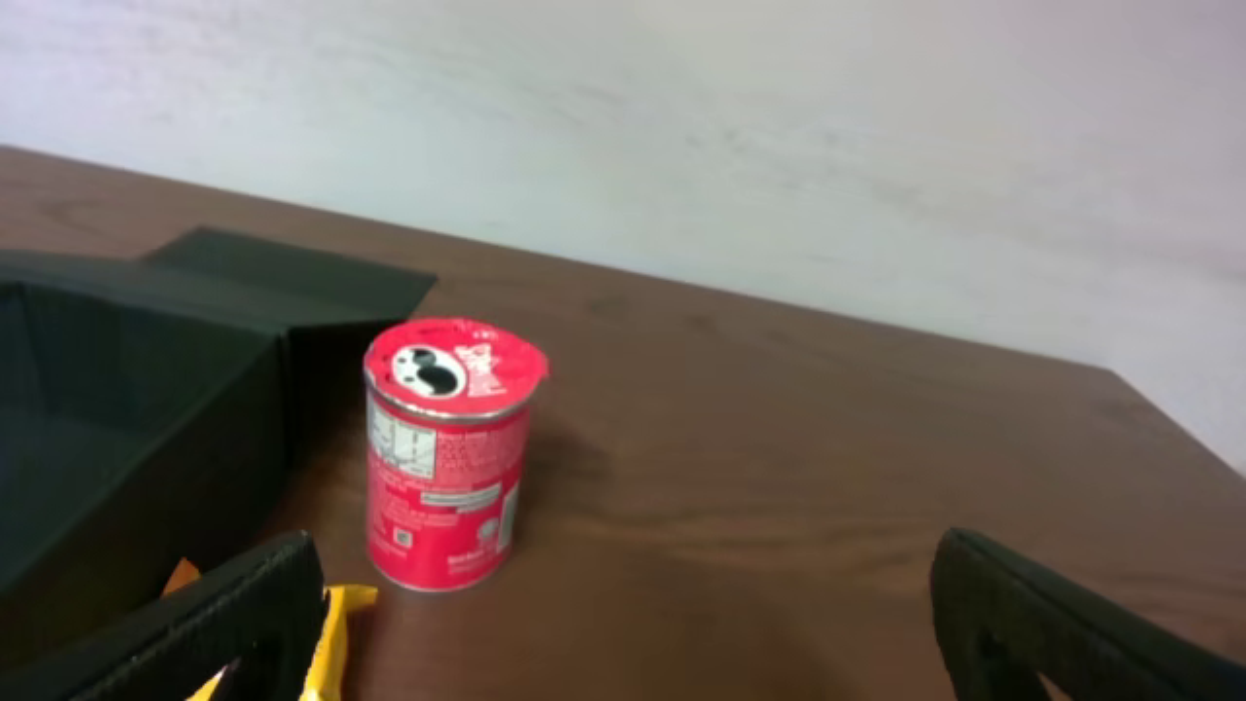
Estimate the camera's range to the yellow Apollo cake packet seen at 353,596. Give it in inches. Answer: 9.8 in from the camera.
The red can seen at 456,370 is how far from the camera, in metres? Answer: It's roughly 0.254 m from the lens.
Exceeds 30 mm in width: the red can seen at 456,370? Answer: Yes.
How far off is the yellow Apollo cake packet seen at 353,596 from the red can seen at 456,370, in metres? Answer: Best guess: 0.098 m.
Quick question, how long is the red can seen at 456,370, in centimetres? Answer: That's around 11.8 cm.
